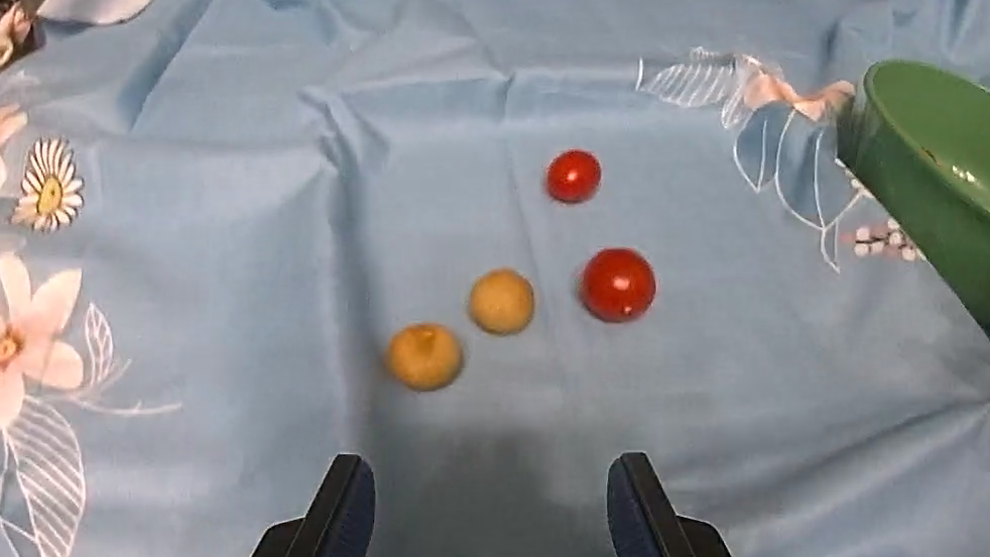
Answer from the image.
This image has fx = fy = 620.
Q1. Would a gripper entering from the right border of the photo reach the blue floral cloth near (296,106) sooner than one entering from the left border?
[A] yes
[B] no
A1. B

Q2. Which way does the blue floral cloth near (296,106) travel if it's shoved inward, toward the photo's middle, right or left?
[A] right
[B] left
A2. A

